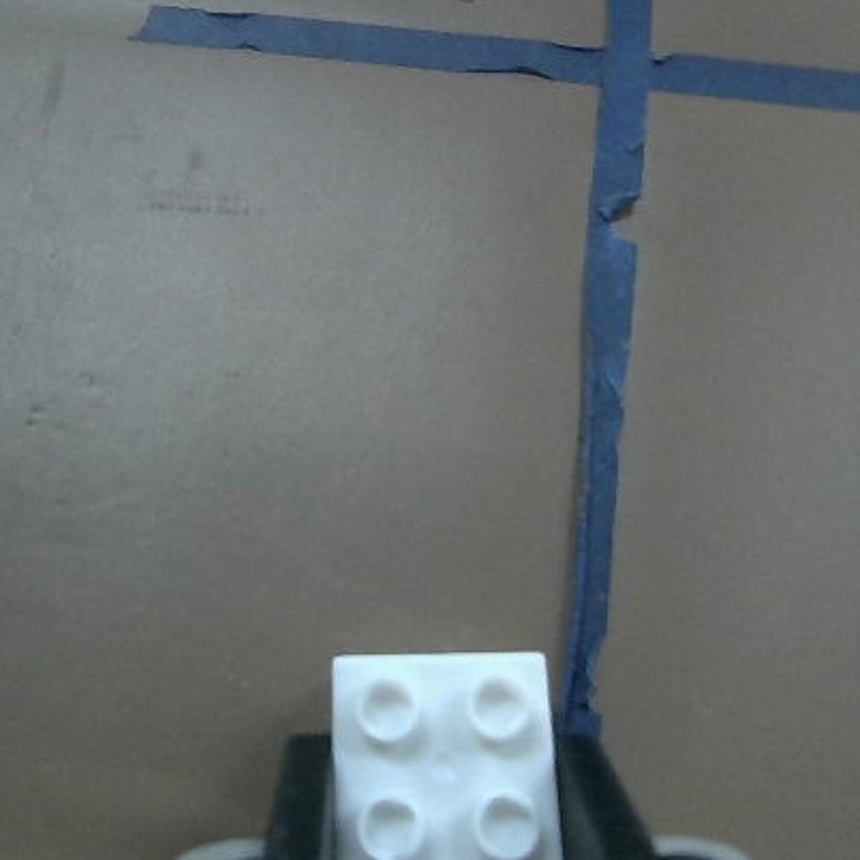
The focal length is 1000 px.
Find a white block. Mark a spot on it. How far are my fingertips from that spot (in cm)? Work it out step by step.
Where the fingertips would meet: pixel (441, 796), depth ≈ 16.0 cm
White block: pixel (441, 739), depth ≈ 14.5 cm
Ahead = object depth - fingertip depth = 14.5 - 16.0 = -1.5 cm
Right of the fingertips ≈ -0.1 cm
Down from the fingertips ≈ -1.4 cm
Straight-line distance = √(ahead² + right² + down²) = √((-1.5)² + (-0.1)² + (-1.4)²) = 2.1 cm
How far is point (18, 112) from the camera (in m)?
0.213
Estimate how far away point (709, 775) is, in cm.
16.0
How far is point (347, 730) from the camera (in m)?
0.146
